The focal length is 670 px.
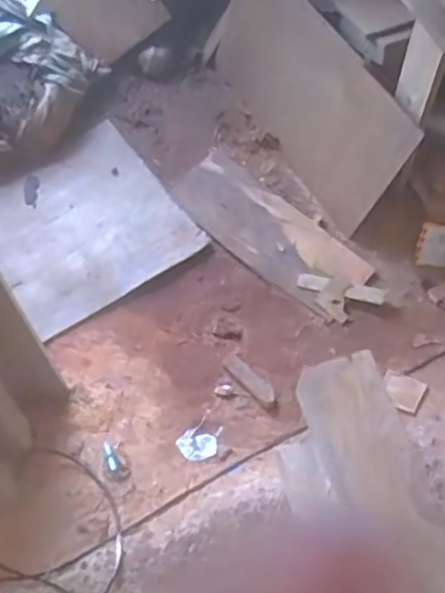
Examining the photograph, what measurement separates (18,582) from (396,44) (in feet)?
4.692

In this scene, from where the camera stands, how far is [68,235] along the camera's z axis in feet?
5.749

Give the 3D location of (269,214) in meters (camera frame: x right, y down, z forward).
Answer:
(0.128, -0.224, 1.829)

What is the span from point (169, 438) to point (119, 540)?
282 mm

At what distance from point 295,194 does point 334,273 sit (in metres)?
0.263

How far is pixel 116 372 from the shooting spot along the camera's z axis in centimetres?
161.5

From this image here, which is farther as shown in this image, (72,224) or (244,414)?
(72,224)

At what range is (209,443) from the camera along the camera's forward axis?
1.520 m

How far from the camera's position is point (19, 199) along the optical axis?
5.985 ft

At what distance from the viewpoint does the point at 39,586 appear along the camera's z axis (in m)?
1.265

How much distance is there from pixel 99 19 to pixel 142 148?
0.377m

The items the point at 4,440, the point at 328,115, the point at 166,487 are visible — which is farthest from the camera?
the point at 328,115

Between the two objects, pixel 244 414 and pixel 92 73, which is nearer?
pixel 244 414

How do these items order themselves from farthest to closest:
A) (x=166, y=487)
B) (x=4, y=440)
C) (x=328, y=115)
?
(x=328, y=115), (x=166, y=487), (x=4, y=440)

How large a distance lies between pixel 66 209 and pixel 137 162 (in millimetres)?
240

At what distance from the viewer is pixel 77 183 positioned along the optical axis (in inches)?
73.79

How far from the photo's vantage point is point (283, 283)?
5.641 ft

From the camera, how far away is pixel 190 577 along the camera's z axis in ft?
4.189

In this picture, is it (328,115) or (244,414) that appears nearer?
(244,414)

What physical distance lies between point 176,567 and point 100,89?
131.9 centimetres

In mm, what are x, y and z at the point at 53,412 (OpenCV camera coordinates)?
(-381, 262, 1489)

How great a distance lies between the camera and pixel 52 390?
147.6cm

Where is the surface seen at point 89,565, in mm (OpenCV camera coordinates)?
(-261, 527, 1291)
